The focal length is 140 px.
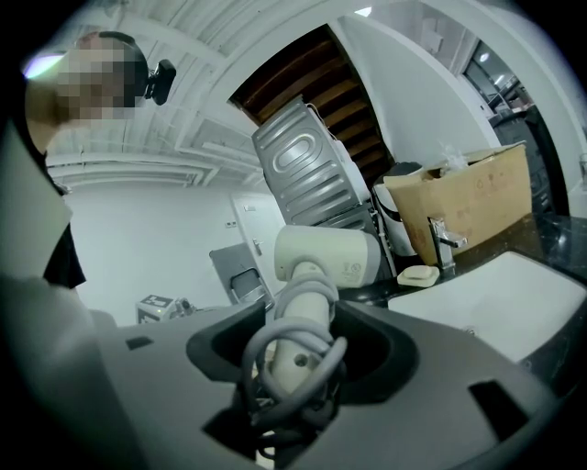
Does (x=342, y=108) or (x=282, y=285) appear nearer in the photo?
(x=342, y=108)

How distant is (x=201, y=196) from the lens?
1911mm

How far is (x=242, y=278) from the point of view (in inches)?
71.73

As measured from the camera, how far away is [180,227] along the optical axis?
150.3 centimetres

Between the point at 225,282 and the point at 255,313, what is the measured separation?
6.036 feet

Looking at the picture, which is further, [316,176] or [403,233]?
[403,233]

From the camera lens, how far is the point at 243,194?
2.734m

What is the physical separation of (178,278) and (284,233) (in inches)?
73.52

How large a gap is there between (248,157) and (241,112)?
84.1 cm

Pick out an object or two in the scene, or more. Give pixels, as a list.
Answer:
- grey cord [312, 286]

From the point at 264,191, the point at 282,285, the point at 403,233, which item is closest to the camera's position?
the point at 403,233

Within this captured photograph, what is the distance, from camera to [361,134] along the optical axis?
159.6cm

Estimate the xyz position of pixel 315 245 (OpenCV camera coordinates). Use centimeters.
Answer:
(1.7, 1.2, 14.5)

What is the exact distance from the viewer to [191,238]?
1.590 meters

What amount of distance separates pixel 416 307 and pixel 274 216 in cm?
326.9

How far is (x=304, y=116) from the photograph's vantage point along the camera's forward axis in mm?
715

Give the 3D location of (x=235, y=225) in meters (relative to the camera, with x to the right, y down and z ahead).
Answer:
(-1.125, -0.154, 2.320)

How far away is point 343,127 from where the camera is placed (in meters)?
1.563
